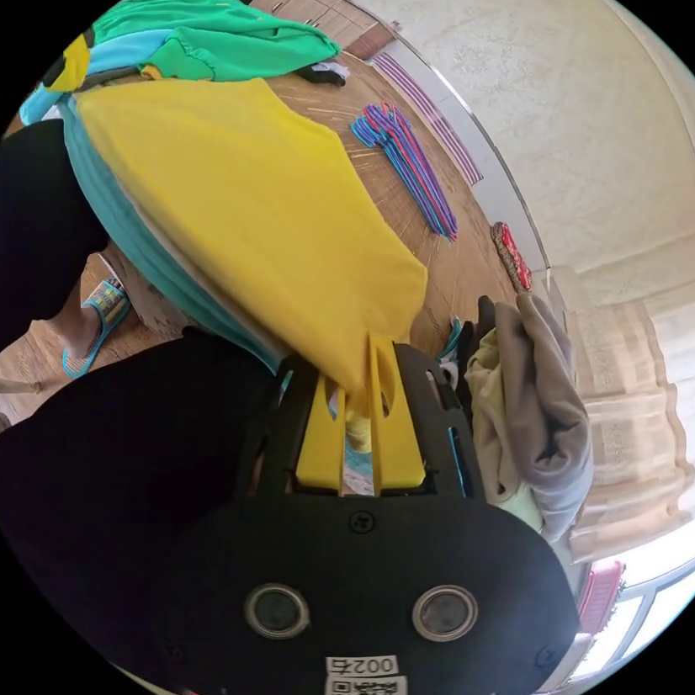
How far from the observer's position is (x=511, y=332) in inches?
8.22

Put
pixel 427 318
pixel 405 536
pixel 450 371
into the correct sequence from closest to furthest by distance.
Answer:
pixel 405 536, pixel 450 371, pixel 427 318

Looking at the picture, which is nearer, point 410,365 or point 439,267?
point 410,365

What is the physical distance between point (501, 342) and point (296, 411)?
22.1 centimetres

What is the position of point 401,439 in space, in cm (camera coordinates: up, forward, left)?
(-2.9, 7.0, -1.7)

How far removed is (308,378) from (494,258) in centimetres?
137.1

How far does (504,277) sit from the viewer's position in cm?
117.1

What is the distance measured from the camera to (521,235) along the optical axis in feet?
4.653

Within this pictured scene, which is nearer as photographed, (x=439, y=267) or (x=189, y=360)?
(x=189, y=360)

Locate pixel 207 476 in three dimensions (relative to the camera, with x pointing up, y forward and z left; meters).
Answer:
(-0.069, 0.103, 0.075)

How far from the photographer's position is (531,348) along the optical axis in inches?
7.10

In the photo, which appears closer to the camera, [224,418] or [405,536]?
[405,536]

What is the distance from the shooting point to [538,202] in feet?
3.899

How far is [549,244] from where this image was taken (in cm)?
135.9

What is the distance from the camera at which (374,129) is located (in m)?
0.311

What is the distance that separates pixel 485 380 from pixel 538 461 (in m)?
0.114

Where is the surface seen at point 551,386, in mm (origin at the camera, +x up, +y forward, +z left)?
(-30, 132, -149)

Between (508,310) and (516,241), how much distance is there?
1866 mm

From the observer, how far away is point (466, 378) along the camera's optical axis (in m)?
0.242

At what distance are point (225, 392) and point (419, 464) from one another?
112 millimetres

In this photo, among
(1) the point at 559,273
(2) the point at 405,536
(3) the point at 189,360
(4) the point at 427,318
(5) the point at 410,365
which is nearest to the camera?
(2) the point at 405,536

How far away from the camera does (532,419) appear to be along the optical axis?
13.1 cm

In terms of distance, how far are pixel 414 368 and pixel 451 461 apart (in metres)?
0.041
